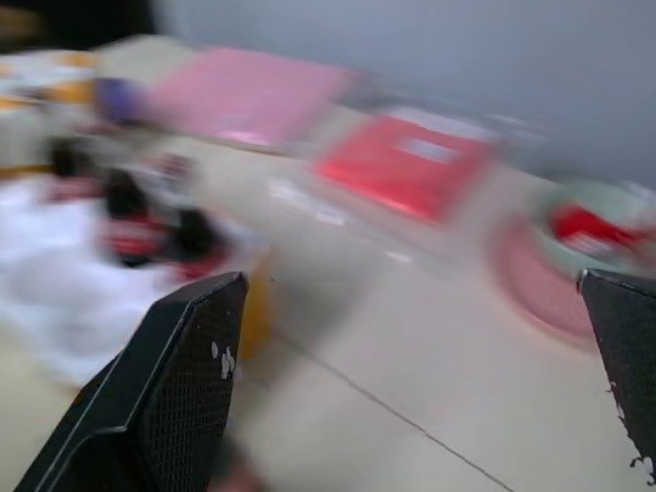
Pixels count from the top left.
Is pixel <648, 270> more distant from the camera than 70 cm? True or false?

False

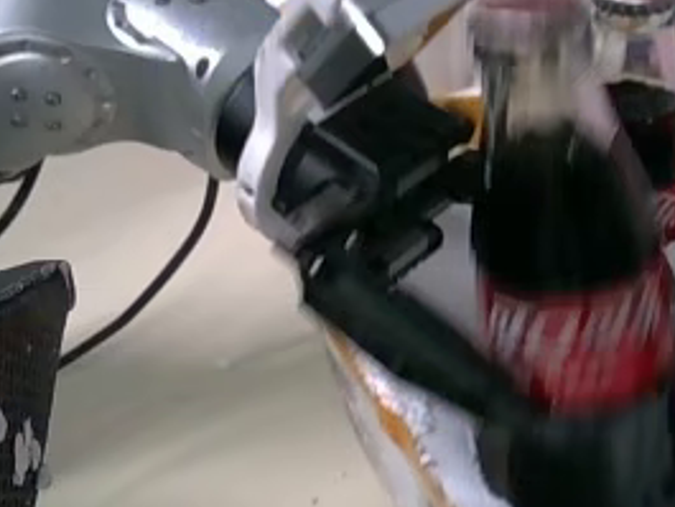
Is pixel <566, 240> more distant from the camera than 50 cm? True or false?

False

